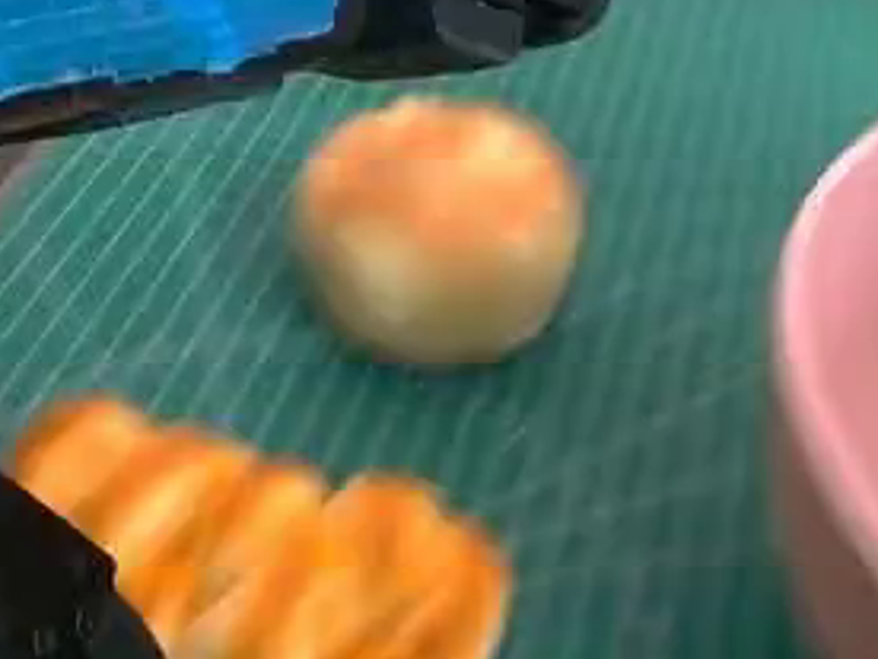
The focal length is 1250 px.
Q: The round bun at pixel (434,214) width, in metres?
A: Roughly 0.076 metres.
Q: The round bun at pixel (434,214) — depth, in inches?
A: Roughly 12.5 inches.
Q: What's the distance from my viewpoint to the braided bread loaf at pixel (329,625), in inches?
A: Roughly 9.3 inches.
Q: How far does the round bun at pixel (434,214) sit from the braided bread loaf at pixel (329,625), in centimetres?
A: Roughly 11.7 centimetres.
